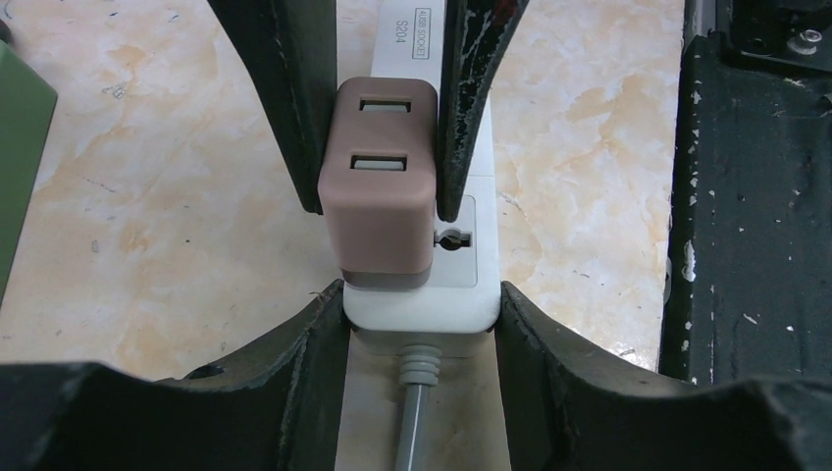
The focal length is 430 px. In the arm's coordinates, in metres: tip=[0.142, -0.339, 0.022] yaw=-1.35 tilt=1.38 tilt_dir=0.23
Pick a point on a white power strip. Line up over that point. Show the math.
White power strip: pixel (442, 313)
Going straight down, the gripper lands at: (422, 290)
Offset right in the image ≈ 0.007 m
Offset up in the image ≈ -0.016 m
Image right, in the arm's axes = (cos(yaw), sin(yaw)) = (cos(-1.35), sin(-1.35)) = (0.219, -0.976)
Image up, in the arm's axes = (-sin(yaw), cos(yaw)) = (0.976, 0.219)
Move = offset right * image right + offset up * image up = 0.007 * (0.219, -0.976) + (-0.016) * (0.976, 0.219) = (-0.014, -0.010) m
New position = tip + move = (0.142, -0.339) + (-0.014, -0.010) = (0.128, -0.349) m
Length of the move = sqrt((-0.014)^2 + (-0.010)^2) = 0.017 m
Already lined up (within 0.02 m)? 0.017 < 0.02, so yes
